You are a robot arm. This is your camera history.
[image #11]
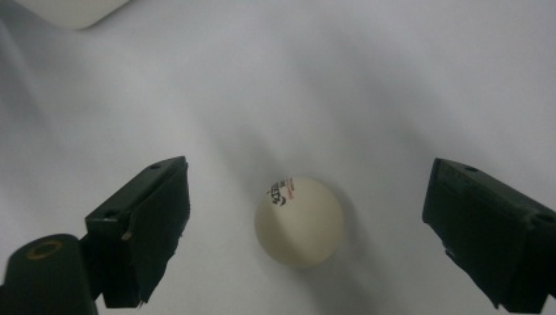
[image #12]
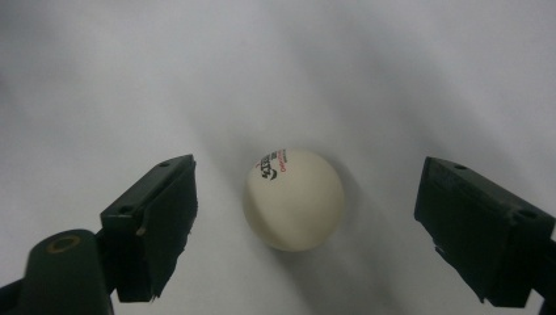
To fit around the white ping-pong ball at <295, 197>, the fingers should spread 3.7cm.
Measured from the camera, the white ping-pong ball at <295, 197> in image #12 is 9.5cm away.
